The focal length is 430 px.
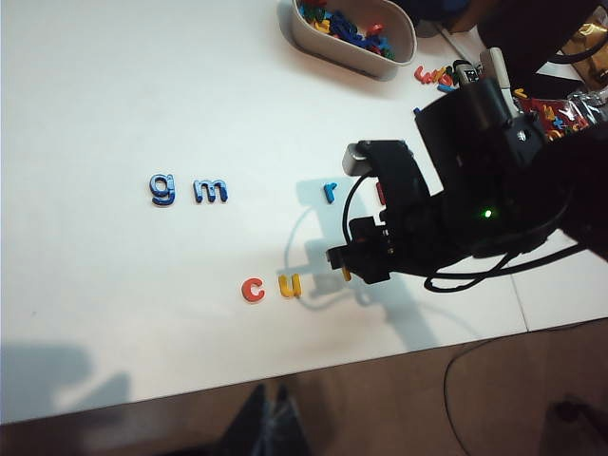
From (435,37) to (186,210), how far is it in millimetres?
531

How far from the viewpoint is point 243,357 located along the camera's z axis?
16.41 inches

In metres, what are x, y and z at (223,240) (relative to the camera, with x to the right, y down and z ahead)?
(-0.092, 0.012, 0.449)

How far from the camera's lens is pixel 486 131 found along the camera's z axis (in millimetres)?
280

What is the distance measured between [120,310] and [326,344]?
205 mm

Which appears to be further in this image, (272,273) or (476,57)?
(476,57)

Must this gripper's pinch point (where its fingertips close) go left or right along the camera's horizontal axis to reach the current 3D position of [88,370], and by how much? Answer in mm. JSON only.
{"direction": "left", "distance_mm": 177}

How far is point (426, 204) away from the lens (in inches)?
13.66

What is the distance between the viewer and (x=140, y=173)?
437 millimetres

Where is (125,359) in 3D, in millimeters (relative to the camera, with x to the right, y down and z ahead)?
(-161, 113, 376)

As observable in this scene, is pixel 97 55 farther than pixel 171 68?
No

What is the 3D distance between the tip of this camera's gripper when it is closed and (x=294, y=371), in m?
0.352

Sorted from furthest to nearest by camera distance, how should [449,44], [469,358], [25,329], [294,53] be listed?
[469,358] > [449,44] > [294,53] > [25,329]

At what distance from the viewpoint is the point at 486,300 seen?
1.873 feet

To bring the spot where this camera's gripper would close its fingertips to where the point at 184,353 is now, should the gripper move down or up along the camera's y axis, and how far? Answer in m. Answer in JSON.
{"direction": "down", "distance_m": 0.076}

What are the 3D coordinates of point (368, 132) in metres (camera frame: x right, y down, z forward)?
(0.076, -0.132, 0.588)

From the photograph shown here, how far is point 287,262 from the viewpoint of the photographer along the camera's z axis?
1.543 ft

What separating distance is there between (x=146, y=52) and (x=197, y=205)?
0.621ft

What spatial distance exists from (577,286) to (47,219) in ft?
2.293

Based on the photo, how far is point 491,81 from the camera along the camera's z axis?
0.289 metres

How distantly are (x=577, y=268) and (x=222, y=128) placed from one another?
57.0 centimetres

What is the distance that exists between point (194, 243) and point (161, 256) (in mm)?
34

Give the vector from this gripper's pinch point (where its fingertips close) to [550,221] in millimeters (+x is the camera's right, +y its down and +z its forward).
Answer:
(145, -42, 153)

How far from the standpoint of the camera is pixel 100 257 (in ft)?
1.294

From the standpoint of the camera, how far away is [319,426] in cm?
115.9

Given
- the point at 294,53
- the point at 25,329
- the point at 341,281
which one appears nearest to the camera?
the point at 25,329

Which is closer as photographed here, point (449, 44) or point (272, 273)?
point (272, 273)
